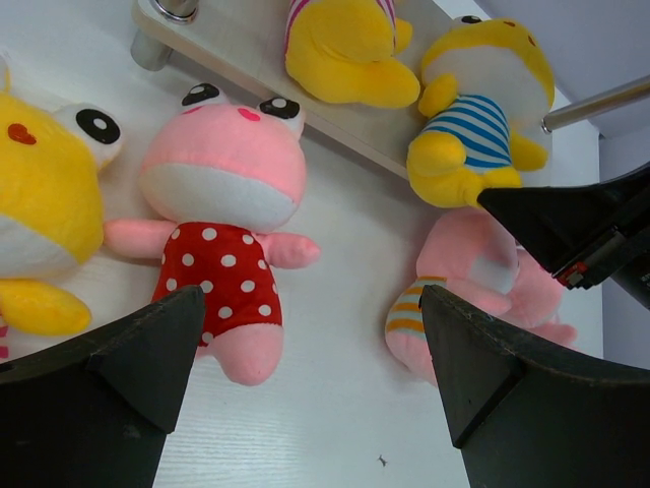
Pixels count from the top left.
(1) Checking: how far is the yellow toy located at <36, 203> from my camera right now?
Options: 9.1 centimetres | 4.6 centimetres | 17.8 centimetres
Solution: 17.8 centimetres
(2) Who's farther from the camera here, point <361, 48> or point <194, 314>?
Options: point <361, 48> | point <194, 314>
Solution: point <361, 48>
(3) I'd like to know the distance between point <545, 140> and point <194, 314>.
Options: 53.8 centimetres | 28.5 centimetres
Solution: 53.8 centimetres
